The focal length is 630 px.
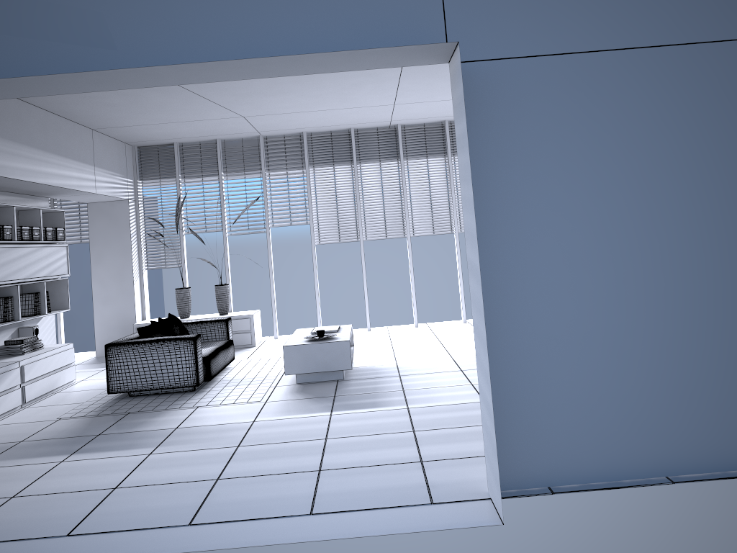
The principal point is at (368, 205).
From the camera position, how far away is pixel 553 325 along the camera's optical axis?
3.28 meters

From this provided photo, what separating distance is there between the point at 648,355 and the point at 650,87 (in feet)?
4.59

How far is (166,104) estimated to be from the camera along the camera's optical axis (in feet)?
23.6

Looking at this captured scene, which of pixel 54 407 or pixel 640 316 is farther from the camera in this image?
pixel 54 407

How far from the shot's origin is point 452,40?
11.0ft

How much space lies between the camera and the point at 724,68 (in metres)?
3.36

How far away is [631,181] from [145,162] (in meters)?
7.93

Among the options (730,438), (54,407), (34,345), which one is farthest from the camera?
(34,345)

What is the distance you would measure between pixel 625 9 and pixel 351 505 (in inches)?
116

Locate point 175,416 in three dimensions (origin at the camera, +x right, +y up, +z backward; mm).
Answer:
(-1617, -1761, -5306)

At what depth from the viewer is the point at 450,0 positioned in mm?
3371

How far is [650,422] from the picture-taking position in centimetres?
325

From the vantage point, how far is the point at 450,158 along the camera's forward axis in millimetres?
9549

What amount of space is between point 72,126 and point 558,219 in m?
6.33

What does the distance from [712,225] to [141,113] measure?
6.26 metres

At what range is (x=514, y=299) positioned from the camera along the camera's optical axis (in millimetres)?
3281

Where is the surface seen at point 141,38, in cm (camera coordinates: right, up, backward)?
(-120, 88, -335)

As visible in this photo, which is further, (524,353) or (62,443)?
(62,443)

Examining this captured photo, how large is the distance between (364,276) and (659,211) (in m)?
6.41

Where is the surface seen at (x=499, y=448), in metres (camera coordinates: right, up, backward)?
(0.67, -1.24, -3.24)

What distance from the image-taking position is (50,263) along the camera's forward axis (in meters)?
7.42

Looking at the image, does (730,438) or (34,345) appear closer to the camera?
(730,438)

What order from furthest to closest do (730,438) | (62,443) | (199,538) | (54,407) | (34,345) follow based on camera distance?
1. (34,345)
2. (54,407)
3. (62,443)
4. (730,438)
5. (199,538)
